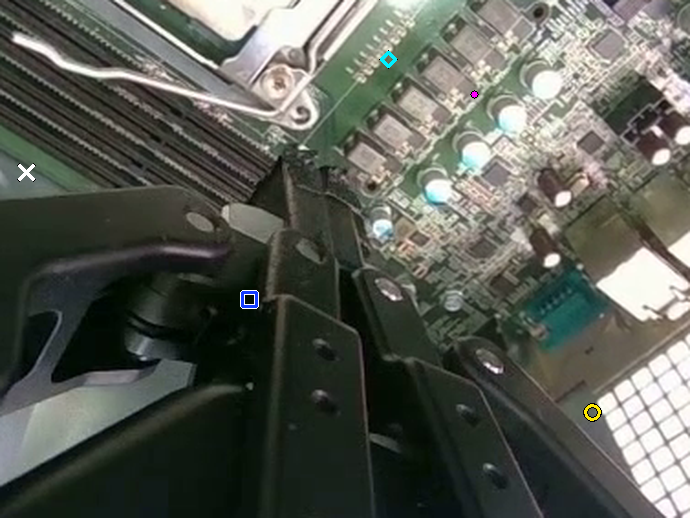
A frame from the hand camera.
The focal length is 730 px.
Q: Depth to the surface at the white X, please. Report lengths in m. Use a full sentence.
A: The depth at the surface at the white X is 0.205 m.
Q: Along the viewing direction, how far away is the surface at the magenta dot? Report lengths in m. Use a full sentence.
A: The surface at the magenta dot appears at a camera distance of 0.208 m.
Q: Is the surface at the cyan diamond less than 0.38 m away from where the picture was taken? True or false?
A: true
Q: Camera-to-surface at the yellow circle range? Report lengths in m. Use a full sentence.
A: In camera coordinates, the surface at the yellow circle has a depth of 0.227 m.
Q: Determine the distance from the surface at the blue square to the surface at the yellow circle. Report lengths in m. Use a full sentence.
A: Measured in 3D, the distance from the surface at the blue square to the surface at the yellow circle is 0.150 m.
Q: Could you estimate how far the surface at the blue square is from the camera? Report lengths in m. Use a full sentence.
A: Measured from the camera, the surface at the blue square is 0.112 m away.
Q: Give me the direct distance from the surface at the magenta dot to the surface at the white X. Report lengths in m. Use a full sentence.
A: The distance from the surface at the magenta dot to the surface at the white X is 0.132 m.
